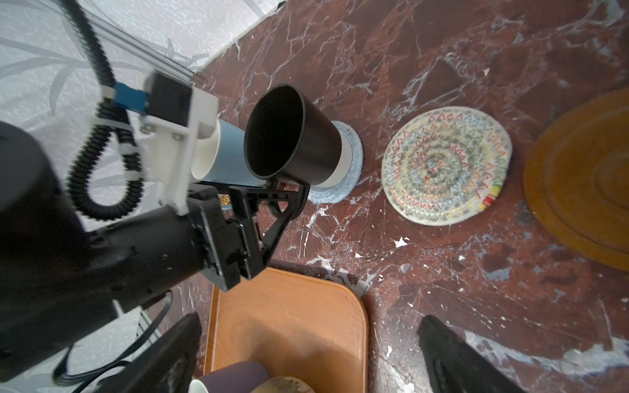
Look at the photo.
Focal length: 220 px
If the hand keeps moving straight where it points, how far until the fingertips are level with the black mug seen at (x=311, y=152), in cm? A rough figure will do. Tell me briefly.
Approx. 14 centimetres.
Find the gripper displacement, left-right and up-down in the camera view, that aligns it with the black mug. In cm, please. A rough figure will do. Reply in plain English.
1 centimetre right and 3 centimetres up to line up with the black mug.
